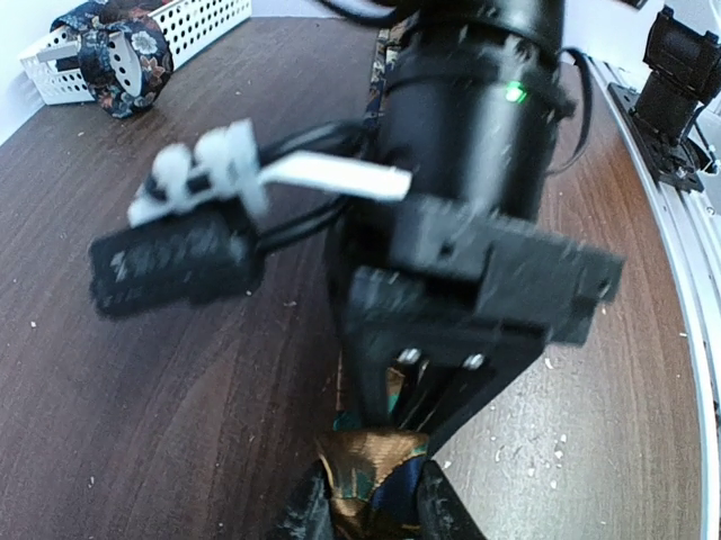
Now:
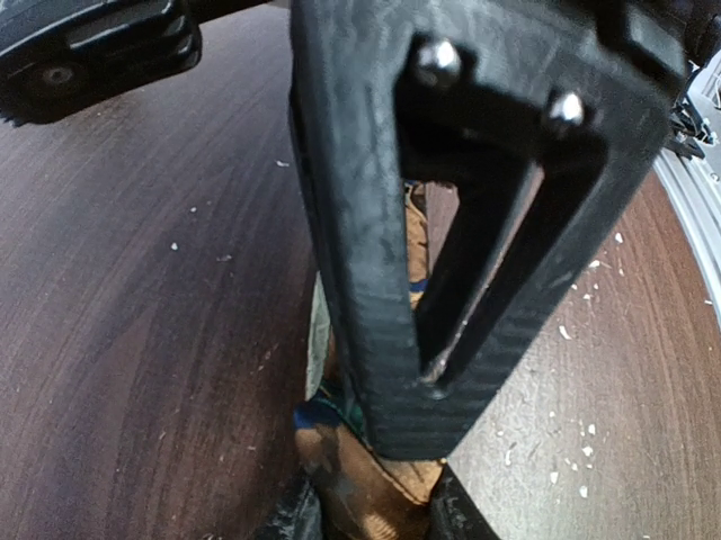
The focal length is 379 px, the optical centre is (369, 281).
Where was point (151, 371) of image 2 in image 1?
[240, 392]
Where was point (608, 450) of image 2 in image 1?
[576, 455]
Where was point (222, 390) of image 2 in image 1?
[296, 406]
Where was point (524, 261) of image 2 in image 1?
moved
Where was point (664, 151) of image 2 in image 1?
[664, 186]
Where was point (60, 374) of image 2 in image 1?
[162, 394]
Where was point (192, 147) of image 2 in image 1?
hidden
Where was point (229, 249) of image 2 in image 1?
[293, 296]
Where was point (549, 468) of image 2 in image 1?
[527, 465]
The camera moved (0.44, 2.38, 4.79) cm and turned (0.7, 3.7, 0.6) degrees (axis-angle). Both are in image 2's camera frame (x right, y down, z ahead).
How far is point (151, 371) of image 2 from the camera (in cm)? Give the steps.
In image 1: (240, 392)
Lens distortion: too large to triangulate
Depth ≈ 11.3 cm
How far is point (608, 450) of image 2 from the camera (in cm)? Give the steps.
In image 1: (576, 455)
Lens distortion: too large to triangulate
Depth ≈ 10.9 cm
